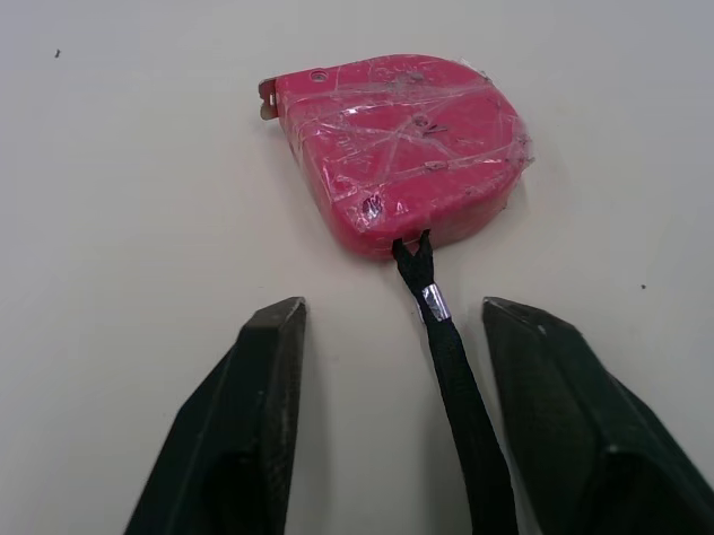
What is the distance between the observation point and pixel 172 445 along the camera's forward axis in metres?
0.06

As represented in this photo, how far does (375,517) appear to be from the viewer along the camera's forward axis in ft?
0.27

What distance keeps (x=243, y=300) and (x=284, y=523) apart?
0.05 meters

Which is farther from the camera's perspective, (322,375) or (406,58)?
(406,58)

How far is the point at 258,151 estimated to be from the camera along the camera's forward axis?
0.418 ft

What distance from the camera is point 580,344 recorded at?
7.6cm

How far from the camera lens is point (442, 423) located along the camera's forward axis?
89 mm

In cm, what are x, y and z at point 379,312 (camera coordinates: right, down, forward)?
(0.5, 1.0, 10.2)

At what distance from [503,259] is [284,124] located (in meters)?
0.07

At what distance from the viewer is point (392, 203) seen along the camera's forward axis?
9.8 centimetres

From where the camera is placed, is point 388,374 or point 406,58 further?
point 406,58

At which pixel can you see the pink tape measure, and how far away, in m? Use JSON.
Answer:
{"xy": [402, 149], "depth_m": 0.104}

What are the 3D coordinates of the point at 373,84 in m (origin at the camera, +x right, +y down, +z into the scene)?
(0.004, -0.048, 0.116)

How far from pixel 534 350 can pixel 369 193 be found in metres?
0.05

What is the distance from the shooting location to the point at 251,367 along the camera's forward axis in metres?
0.08

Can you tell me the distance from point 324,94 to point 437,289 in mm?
58

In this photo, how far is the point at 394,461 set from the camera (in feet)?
0.28

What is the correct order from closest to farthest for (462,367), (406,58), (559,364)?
(559,364)
(462,367)
(406,58)
